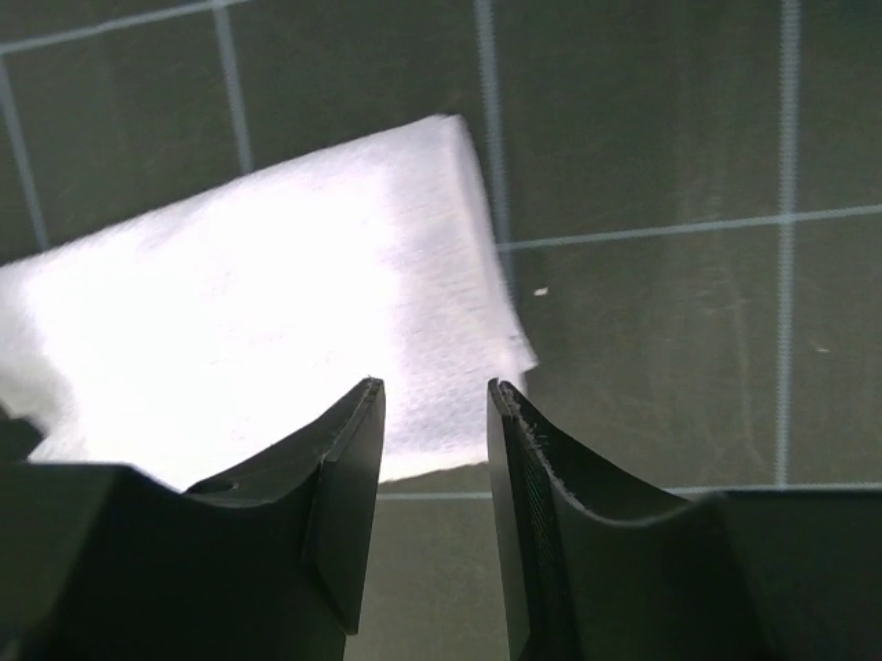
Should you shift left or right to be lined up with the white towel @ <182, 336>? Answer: Left.
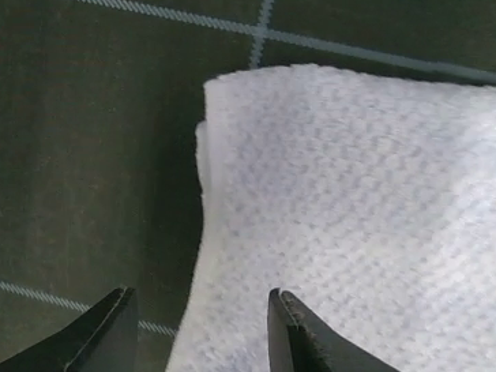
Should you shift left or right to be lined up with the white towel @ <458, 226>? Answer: Right.
